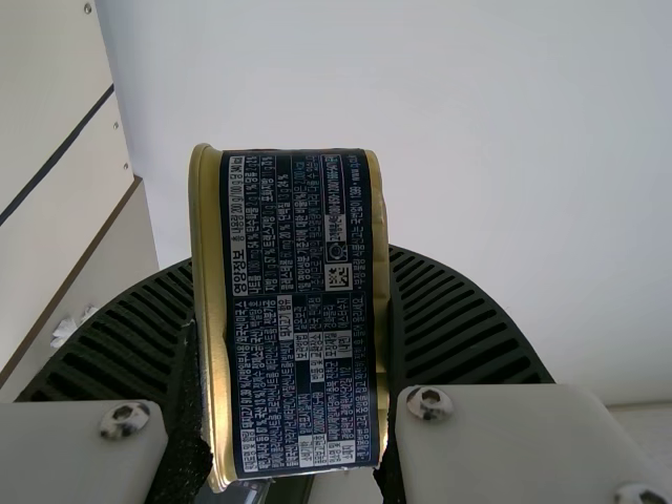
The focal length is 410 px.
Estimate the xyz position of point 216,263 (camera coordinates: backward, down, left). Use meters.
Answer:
(-0.099, 0.004, 0.029)

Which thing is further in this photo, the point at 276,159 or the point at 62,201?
the point at 62,201

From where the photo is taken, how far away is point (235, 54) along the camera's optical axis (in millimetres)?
648

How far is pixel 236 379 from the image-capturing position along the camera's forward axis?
10.1 centimetres

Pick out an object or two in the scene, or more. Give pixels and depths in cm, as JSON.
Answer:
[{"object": "can", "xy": [299, 314], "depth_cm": 10.2}]

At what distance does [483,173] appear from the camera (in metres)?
0.746

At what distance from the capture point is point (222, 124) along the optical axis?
0.749 metres

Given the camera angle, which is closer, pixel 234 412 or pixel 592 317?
pixel 234 412

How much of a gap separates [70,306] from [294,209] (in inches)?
36.24

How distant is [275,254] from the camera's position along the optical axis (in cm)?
10.0

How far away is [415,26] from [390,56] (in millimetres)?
54

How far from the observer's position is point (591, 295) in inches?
36.82

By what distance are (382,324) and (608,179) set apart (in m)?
0.795

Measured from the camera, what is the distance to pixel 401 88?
2.145 ft

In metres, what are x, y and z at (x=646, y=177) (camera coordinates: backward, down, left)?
(-0.717, -0.120, -0.548)

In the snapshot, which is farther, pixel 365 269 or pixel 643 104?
pixel 643 104

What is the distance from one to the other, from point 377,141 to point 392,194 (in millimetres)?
122

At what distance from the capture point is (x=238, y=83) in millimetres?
684
